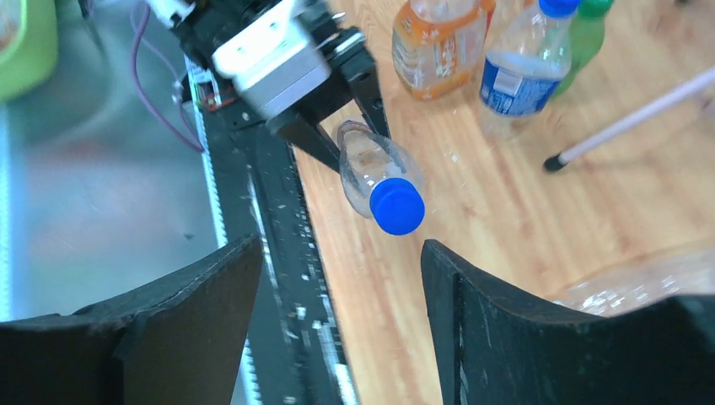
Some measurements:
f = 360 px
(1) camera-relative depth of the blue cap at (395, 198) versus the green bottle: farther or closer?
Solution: Closer.
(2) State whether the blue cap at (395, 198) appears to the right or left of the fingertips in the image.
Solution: Right.
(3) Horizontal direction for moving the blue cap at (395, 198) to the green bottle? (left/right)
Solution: Right.
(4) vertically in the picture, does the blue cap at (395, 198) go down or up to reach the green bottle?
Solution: Up.
